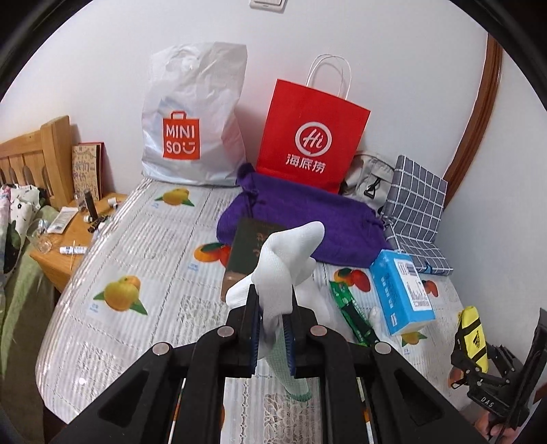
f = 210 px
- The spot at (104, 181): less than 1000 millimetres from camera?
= yes
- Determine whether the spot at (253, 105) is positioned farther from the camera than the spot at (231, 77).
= yes
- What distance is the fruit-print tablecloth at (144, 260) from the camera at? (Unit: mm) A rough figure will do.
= 288
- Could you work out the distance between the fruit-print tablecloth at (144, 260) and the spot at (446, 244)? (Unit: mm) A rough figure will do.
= 940
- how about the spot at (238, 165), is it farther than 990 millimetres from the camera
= no
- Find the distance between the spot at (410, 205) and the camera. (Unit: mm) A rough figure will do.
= 474
